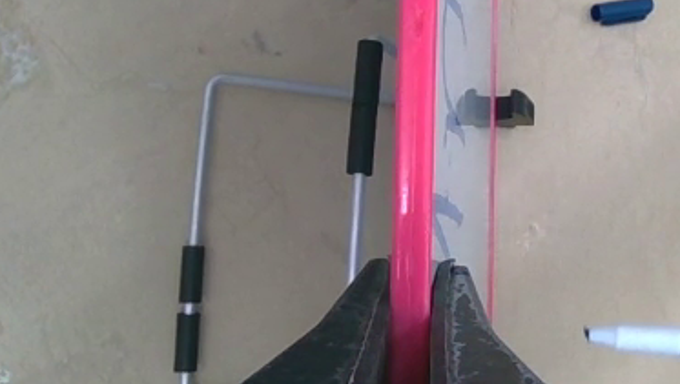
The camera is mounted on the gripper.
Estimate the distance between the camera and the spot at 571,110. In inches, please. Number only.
17.6
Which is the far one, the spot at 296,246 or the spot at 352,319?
spot at 296,246
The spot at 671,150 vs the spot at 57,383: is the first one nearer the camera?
No
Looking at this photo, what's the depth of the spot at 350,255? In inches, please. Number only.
15.8
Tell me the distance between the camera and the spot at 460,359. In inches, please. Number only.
3.7
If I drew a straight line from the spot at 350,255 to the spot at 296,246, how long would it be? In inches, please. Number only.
1.1
